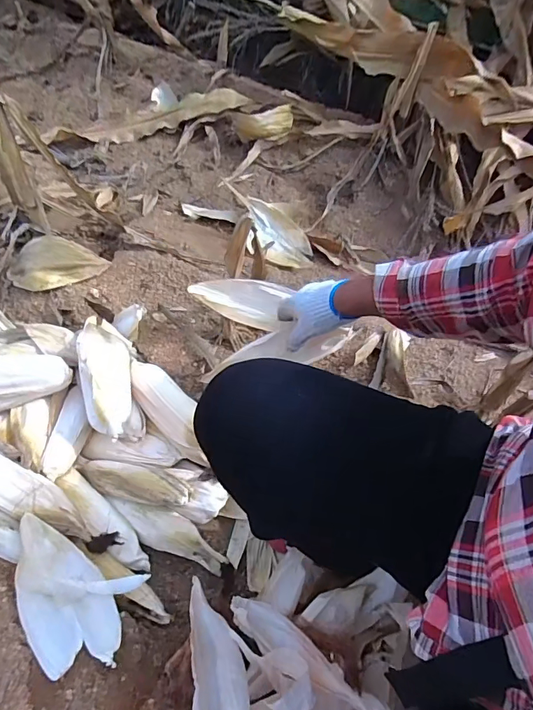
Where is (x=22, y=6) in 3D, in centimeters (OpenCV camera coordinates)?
(-79.0, -108.8, 150.8)

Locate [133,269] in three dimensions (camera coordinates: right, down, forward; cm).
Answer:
(-28.5, -16.6, 94.0)

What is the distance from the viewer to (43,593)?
0.531 m

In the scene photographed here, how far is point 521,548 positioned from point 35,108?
164.7 centimetres

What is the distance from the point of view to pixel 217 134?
4.294ft

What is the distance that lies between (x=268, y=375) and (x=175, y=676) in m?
0.408

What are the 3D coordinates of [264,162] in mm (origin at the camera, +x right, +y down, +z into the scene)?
(-13, -506, 1275)

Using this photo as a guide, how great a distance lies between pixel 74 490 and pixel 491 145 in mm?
1159

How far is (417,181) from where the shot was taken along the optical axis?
1198 millimetres

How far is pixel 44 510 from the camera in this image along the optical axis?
0.588m

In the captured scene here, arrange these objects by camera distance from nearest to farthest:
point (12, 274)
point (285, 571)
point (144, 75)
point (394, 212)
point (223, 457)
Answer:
point (223, 457) < point (285, 571) < point (12, 274) < point (394, 212) < point (144, 75)

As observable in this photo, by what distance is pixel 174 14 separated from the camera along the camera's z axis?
181.2cm

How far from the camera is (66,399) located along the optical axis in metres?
0.767

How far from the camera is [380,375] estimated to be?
2.681 ft

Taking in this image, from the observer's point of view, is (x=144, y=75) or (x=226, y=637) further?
(x=144, y=75)

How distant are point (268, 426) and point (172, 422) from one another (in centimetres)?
33.4

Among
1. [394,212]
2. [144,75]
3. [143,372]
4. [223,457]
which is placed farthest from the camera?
[144,75]

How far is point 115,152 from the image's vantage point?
51.29 inches

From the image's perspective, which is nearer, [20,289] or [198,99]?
[20,289]

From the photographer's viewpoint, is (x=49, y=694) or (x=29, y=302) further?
(x=29, y=302)

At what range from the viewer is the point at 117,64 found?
1429 millimetres

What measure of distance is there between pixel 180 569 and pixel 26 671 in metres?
0.260

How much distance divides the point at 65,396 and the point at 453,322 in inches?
25.24
